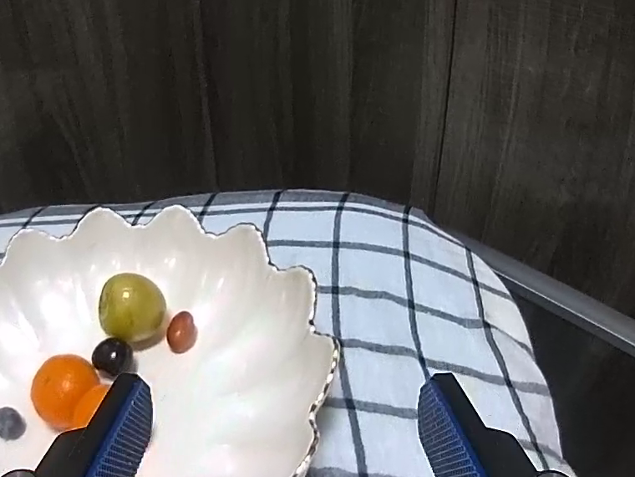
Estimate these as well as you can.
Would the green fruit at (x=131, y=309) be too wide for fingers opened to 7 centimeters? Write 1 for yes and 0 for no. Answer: 0
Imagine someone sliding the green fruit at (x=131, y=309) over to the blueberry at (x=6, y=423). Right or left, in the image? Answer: left
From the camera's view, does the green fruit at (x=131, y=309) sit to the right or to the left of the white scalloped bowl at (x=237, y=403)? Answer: left
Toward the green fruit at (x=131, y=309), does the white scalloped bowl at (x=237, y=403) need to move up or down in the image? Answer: up
